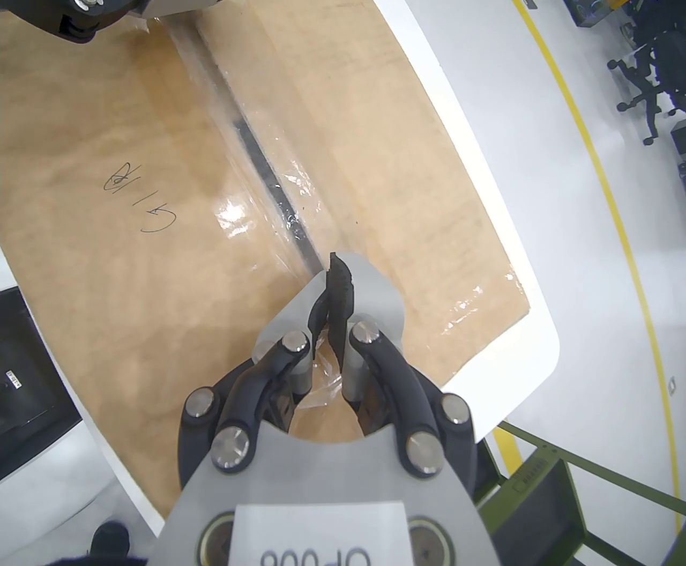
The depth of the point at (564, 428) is 1.2 meters.
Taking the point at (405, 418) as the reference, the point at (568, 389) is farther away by 1.2 meters.
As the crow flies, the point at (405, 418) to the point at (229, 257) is 0.1 meters.
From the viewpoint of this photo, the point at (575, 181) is 1.4 meters away.
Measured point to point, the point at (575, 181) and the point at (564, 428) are 1.4 meters apart.
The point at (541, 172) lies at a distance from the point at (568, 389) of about 1.2 meters.
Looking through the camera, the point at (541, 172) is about 1.3 meters away.
